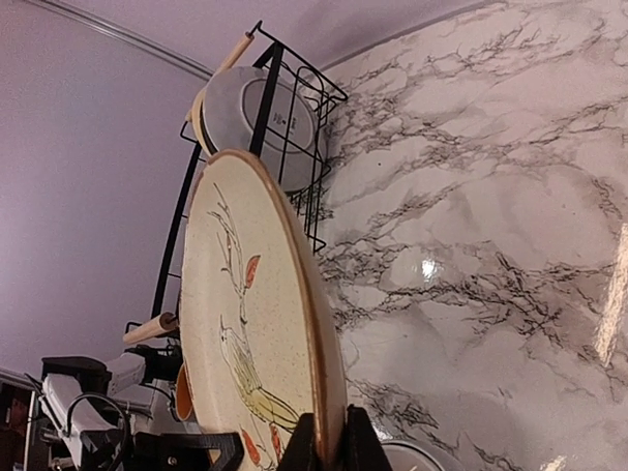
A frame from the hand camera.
the pale reindeer plate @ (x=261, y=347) separation from fingertips: 4.6 centimeters.
